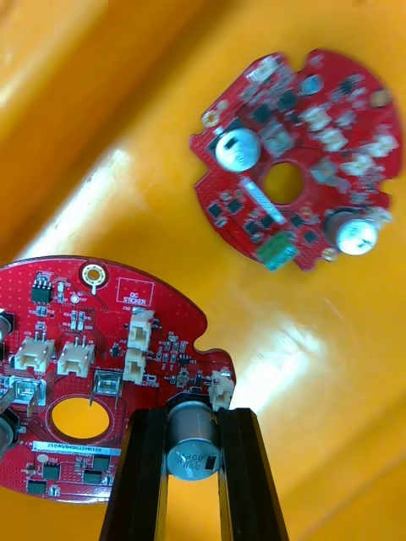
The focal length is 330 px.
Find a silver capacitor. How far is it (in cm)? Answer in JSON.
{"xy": [351, 233], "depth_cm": 14.1}
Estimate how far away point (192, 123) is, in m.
0.145
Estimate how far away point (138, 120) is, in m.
0.143
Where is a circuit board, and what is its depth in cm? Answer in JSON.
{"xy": [342, 132], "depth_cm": 13.9}
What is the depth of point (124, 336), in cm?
10.9
